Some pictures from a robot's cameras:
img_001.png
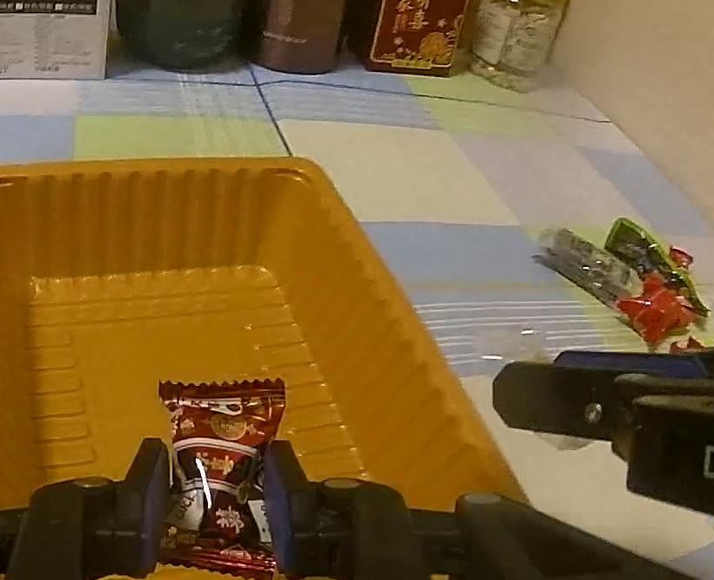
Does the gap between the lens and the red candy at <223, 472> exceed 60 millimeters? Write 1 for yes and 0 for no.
1

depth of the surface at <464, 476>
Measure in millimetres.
About 269 millimeters

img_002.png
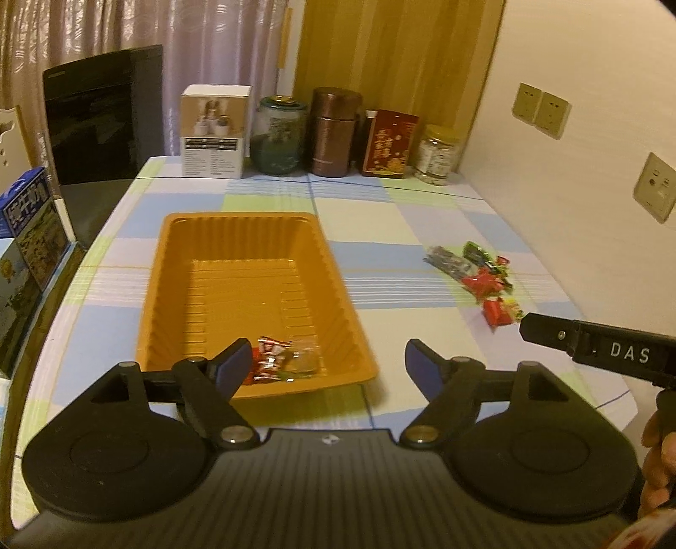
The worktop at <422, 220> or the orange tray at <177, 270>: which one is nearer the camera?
The orange tray

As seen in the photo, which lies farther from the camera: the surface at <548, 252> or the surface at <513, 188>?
The surface at <513, 188>

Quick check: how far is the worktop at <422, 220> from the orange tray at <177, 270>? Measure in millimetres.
About 464 millimeters

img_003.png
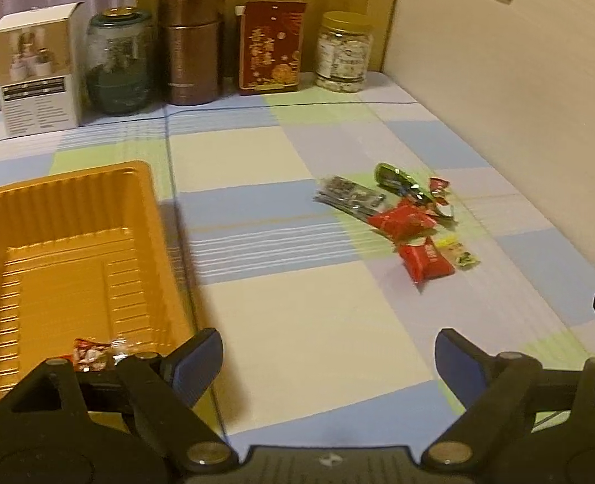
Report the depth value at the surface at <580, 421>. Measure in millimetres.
About 58 millimeters

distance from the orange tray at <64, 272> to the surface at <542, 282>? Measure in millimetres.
About 512 millimeters

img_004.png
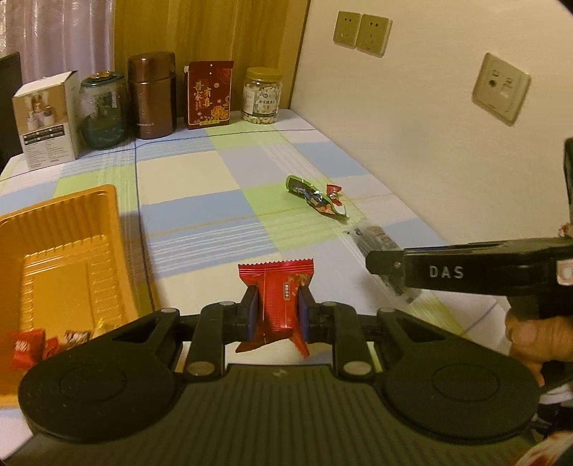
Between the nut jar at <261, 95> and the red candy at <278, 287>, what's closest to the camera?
The red candy

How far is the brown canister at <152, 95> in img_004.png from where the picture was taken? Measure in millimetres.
About 481 millimeters

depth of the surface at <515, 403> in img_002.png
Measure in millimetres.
About 66 millimeters

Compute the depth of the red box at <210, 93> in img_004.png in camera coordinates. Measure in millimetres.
About 547 millimeters

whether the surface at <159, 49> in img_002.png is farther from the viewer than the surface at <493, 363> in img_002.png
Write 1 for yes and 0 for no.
1

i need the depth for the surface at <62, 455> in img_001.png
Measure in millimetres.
About 271 millimeters

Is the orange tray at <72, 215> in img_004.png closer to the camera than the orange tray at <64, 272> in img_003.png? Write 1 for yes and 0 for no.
1

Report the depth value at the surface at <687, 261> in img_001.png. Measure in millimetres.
About 530 millimeters

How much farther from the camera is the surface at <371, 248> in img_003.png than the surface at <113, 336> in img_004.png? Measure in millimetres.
363 millimeters

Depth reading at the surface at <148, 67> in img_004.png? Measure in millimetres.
About 438 millimeters

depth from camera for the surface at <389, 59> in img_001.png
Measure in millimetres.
About 676 millimeters

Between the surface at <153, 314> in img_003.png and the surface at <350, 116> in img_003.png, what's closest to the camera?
The surface at <153, 314> in img_003.png

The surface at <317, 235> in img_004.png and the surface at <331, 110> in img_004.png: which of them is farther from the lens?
The surface at <331, 110> in img_004.png

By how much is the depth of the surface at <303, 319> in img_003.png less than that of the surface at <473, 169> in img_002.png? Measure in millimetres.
442 millimeters

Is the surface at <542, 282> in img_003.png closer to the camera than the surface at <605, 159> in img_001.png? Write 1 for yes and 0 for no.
1

